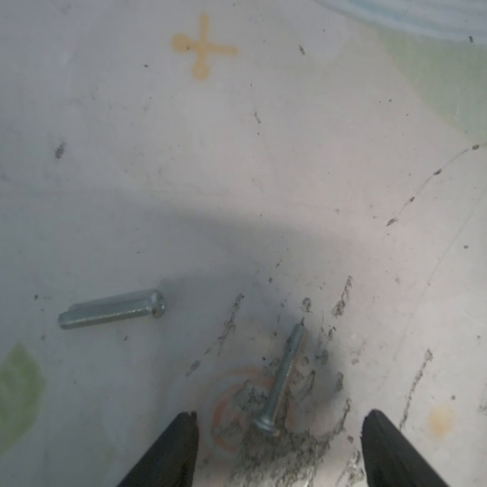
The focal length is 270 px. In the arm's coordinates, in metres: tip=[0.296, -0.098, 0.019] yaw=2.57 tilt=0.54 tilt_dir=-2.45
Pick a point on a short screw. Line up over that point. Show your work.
Short screw: pixel (264, 420)
Spot straight below the gripper: (274, 403)
Offset right in the image ≈ -0.004 m
Offset up in the image ≈ -0.005 m
Image right, in the arm's axes = (cos(yaw), sin(yaw)) = (cos(2.57), sin(2.57)) = (-0.841, 0.541)
Image up, in the arm's axes = (-sin(yaw), cos(yaw)) = (-0.541, -0.841)
Move = offset right · image right + offset up · image up = -0.004 · (-0.841, 0.541) + (-0.005) · (-0.541, -0.841) = (0.006, 0.002) m
Goal = tip + move = (0.296, -0.098) + (0.006, 0.002) = (0.302, -0.096) m
Length of the move = √(0.006² + 0.002²) = 0.006 m
Lined up to begin with (within 0.02 m)? 0.006 < 0.02, so yes
